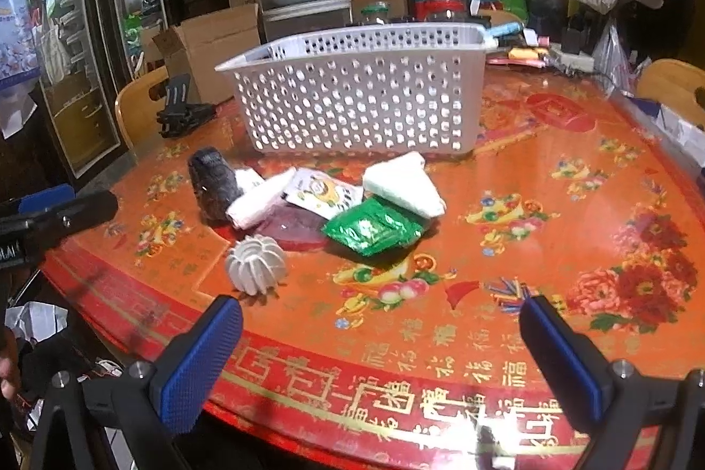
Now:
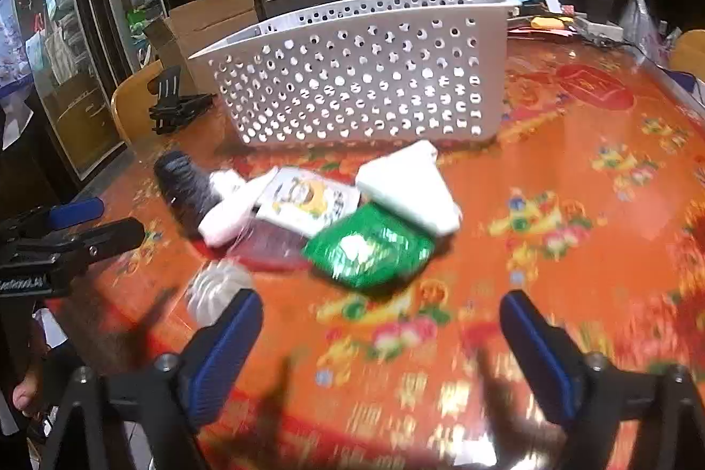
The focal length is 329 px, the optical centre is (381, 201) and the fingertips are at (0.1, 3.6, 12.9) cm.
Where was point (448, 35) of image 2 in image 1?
[436, 68]
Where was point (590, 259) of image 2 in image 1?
[545, 241]
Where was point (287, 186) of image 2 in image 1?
[307, 182]
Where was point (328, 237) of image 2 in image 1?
[342, 220]
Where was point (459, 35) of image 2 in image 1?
[446, 68]
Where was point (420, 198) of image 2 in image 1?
[414, 192]
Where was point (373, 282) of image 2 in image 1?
[380, 252]
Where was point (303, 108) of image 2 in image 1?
[314, 121]
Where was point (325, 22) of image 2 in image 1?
[339, 51]
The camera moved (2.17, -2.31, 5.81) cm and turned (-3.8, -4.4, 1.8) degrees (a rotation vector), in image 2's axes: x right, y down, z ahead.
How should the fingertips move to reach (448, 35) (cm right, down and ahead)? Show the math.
Same point in image 1: (436, 68)
Lens distortion: too large to triangulate
Depth by eye ≈ 20.4 cm
Right of the camera ≈ 4.6 cm
Down from the camera ≈ -11.5 cm
Offset = (right, down, depth) - fingertips = (4.6, -11.5, 20.4) - (0.1, 3.6, 12.9) = (4.5, -15.1, 7.5) cm
Between the fingers? no
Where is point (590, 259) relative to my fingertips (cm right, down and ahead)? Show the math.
Same point in image 1: (545, 241)
Lens distortion: too large to triangulate
Depth by eye ≈ 16.9 cm
Right of the camera ≈ 12.7 cm
Down from the camera ≈ 3.5 cm
Offset = (right, down, depth) - fingertips = (12.7, 3.5, 16.9) - (0.1, 3.6, 12.9) = (12.6, -0.1, 4.0) cm
Between the fingers? no
